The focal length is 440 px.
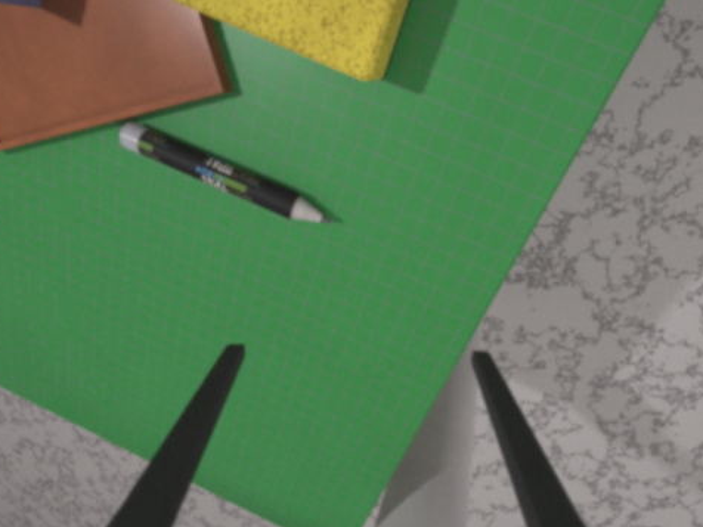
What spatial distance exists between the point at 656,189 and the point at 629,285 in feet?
0.616

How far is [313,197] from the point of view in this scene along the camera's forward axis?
0.269 metres

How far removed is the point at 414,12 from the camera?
213 millimetres

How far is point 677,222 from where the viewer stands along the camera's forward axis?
74.1 cm

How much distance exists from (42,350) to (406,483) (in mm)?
362

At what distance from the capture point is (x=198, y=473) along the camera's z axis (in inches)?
16.47

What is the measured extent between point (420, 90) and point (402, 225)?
7.5cm

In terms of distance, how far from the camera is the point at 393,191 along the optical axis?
0.252m

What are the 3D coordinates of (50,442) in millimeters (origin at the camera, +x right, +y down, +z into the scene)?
(-1065, 639, 1645)

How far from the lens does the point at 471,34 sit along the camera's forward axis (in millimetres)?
209

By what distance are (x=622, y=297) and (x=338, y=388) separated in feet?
2.405

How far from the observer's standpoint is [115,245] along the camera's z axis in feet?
1.097

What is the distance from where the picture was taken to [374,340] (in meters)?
0.298

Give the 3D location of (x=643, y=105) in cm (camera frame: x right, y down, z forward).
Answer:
(48.1, -26.0, 69.1)
